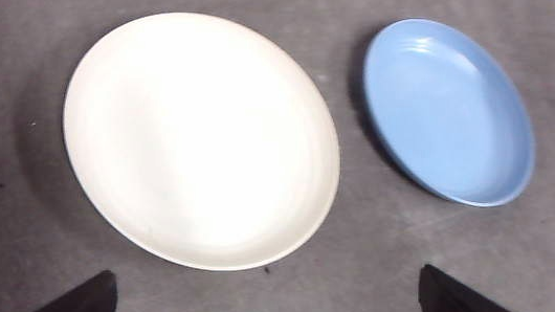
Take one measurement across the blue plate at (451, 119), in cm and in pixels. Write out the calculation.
Real span ≈ 20.3 cm
Edges: (386, 27), (509, 200)
Span in pixels = √((509 - 386)² + (200 - 27)²) = 212 px
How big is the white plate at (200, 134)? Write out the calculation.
Real span ≈ 20.3 cm
Edges: (72, 76), (330, 205)
Span in pixels = √((330 - 72)² + (205 - 76)²) = 288 px
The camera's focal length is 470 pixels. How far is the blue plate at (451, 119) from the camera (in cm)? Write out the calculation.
Depth = focal length · real span / span in pixels = 470 · 20.3 / 212 = 45.0 cm
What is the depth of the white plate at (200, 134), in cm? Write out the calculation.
Depth = focal length · real span / span in pixels = 470 · 20.3 / 288 = 33.1 cm
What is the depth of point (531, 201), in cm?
49.7
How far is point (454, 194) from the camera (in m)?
0.442
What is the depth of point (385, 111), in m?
0.448
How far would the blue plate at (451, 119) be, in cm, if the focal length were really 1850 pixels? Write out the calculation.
Depth = focal length · real span / span in pixels = 1850 · 20.3 / 212 = 177.1 cm
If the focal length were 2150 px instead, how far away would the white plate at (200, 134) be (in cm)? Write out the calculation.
Depth = focal length · real span / span in pixels = 2150 · 20.3 / 288 = 151.5 cm
